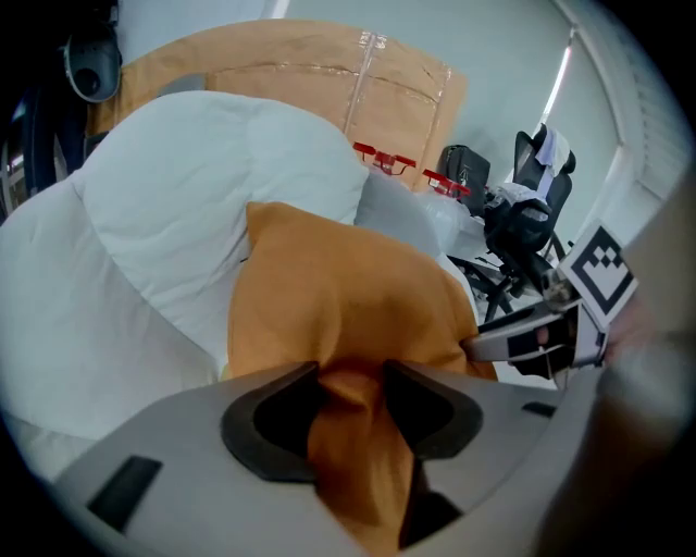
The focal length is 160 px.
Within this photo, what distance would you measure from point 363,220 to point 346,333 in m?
0.25

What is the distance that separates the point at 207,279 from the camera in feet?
0.50

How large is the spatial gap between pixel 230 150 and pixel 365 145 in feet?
1.14

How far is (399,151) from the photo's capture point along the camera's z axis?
1.799ft

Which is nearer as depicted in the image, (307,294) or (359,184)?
(307,294)

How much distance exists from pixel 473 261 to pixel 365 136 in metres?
1.07

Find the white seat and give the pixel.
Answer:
[163,217]

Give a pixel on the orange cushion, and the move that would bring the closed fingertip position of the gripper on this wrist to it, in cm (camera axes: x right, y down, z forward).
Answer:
(337, 293), offset (-1.6, -4.5, -1.1)

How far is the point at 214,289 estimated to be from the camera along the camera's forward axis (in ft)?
0.53

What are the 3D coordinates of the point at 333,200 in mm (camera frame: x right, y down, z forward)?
(-28, -127, 250)

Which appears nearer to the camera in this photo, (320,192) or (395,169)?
(320,192)

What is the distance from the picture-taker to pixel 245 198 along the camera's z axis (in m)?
0.17

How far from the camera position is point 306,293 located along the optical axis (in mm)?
98

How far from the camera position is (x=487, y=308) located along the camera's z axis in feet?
2.28

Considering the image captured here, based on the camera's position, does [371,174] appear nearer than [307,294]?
No

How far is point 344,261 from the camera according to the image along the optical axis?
0.10 m

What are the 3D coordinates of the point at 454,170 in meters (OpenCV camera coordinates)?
(0.573, -0.602, 0.719)

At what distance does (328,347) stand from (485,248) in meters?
1.31

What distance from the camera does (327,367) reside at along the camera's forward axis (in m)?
0.09
